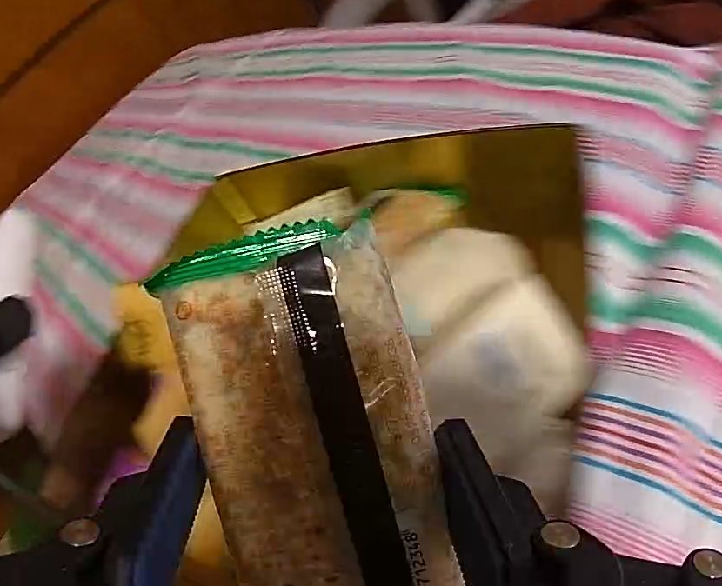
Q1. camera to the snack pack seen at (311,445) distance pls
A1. ~10.2 centimetres.

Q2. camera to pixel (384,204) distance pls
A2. ~33.3 centimetres.

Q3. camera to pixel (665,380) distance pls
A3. ~21.3 centimetres.

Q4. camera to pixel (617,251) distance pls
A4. ~27.8 centimetres.

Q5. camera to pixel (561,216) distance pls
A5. ~30.5 centimetres.

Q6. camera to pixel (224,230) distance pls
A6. ~40.8 centimetres.

